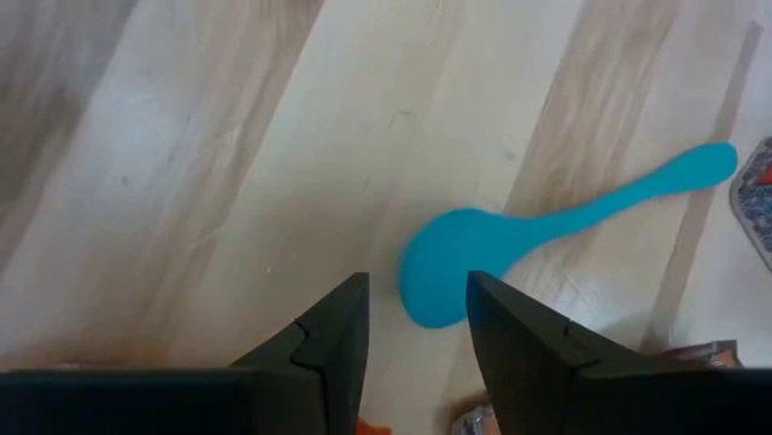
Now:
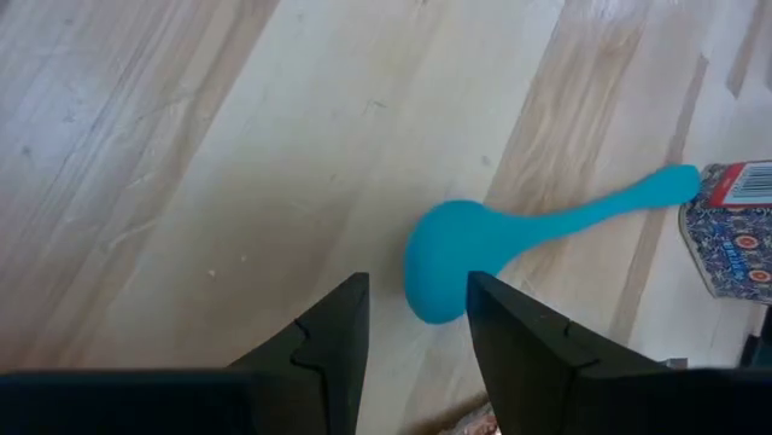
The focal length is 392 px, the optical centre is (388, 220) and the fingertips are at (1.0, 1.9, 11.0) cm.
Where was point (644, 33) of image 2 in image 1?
[681, 9]
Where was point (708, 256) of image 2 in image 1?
[766, 235]
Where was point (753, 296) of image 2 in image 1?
out of view
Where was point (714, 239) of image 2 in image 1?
[771, 217]
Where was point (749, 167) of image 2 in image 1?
out of view
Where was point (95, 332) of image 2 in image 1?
[180, 323]
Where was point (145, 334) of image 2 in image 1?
[217, 323]
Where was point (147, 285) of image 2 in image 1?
[217, 282]
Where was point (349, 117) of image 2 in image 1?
[377, 128]
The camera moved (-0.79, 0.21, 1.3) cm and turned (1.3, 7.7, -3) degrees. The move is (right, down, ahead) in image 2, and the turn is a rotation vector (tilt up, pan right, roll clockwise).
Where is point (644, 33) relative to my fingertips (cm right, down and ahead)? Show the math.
Same point in image 1: (681, 9)
Lens distortion: small
Without the rotation = (681, 9) rotated by (-1.3, -7.7, 3) degrees = (612, 50)
Shift in x = 612 - 644 = -32 px
Pixels from centre = 612 - 388 = 224 px
Depth = (focal length · move right - pixels from centre · move ahead) / shift = (392 · (-0.79) - 224 · 1.3) / (-32) = (-309.68 - 291.2) / (-32) = -600.88 / (-32) = 18.8 cm
Right of the camera ≈ 12.5 cm
Down from the camera ≈ -9.1 cm
From the fingertips = (right, down, depth) - fingertips = (12.5, -9.1, 18.8) - (1.0, 1.9, 11.0) = (11.5, -11.0, 7.8) cm
Between the fingers? no
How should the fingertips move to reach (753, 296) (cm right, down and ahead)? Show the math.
Same point in image 1: out of view, so can't triangulate
Depth ≈ 19.4 cm
Right of the camera ≈ 18.3 cm
Down from the camera ≈ 3.8 cm
From the fingertips = (right, down, depth) - fingertips = (18.3, 3.8, 19.4) - (1.0, 1.9, 11.0) = (17.3, 1.9, 8.4) cm
Between the fingers? no
